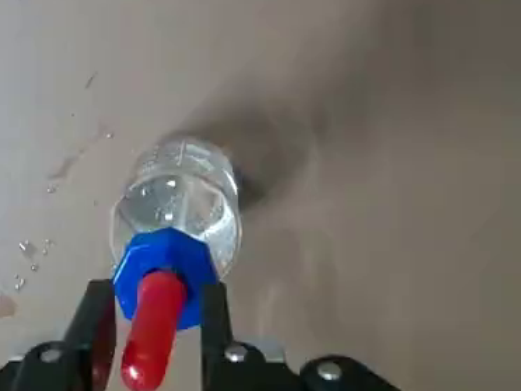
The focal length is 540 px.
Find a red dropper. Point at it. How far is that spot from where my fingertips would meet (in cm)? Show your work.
Where the fingertips would meet: at (159, 308), depth ~ 15.6 cm
Red dropper: at (161, 290), depth ~ 16.6 cm
Forward = object depth - fingertip depth = 16.6 - 15.6 = 1.0 cm
Right of the fingertips ~ 0.0 cm
Down from the fingertips ~ -0.2 cm
Total distance = sqrt(forward**2 + right**2 + down**2) = sqrt(1.0**2 + 0.0**2 + (-0.2)**2) = 1.0 cm
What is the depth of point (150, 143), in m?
0.281
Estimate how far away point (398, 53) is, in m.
0.269
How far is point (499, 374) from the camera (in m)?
0.307
